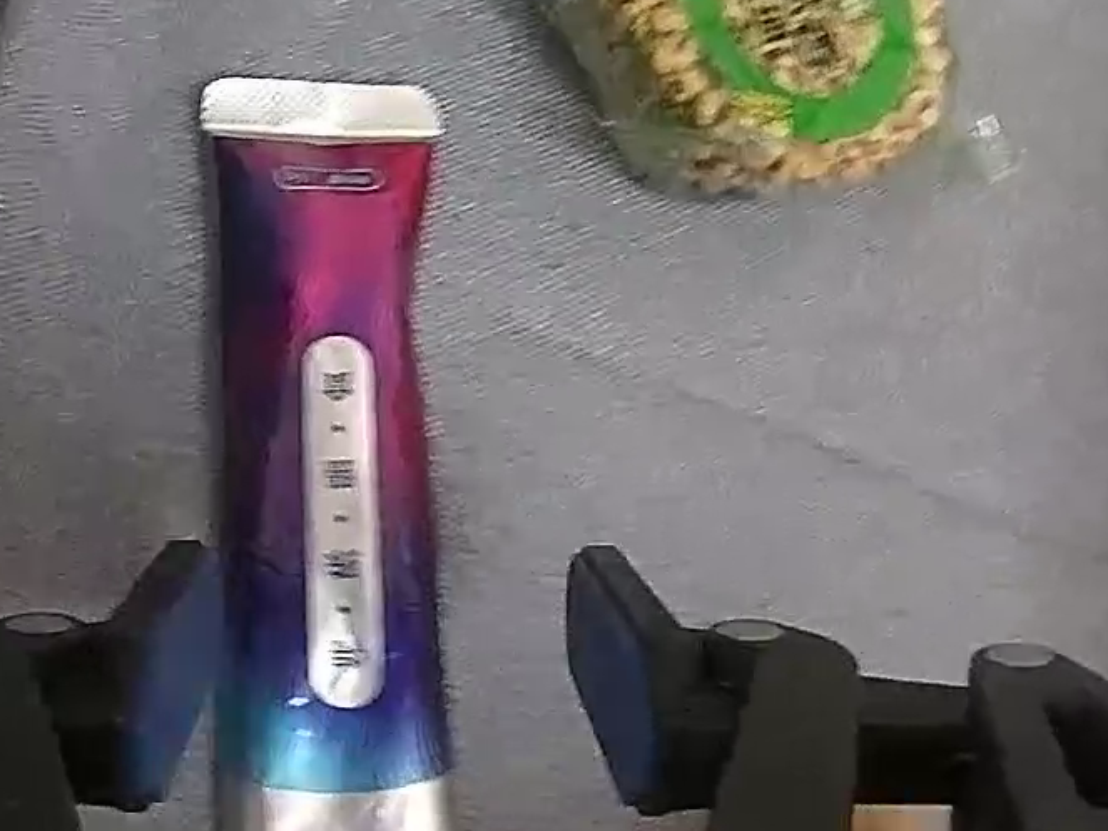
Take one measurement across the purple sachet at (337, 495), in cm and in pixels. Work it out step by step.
Actual size: about 3.2 cm
Opposite edges: (222, 498), (429, 493)
Size in pixels = sqrt((429 - 222)^2 + (498 - 493)^2) = 207 px
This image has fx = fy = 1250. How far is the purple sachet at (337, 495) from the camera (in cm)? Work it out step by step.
Depth = focal length * actual size / size in pixels = 1250 * 3.2 / 207 = 19.3 cm
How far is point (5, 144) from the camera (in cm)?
20.0
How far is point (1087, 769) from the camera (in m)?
0.08
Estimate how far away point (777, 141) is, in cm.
21.5
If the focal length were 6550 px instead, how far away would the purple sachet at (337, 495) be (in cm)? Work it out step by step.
Depth = focal length * actual size / size in pixels = 6550 * 3.2 / 207 = 101.3 cm
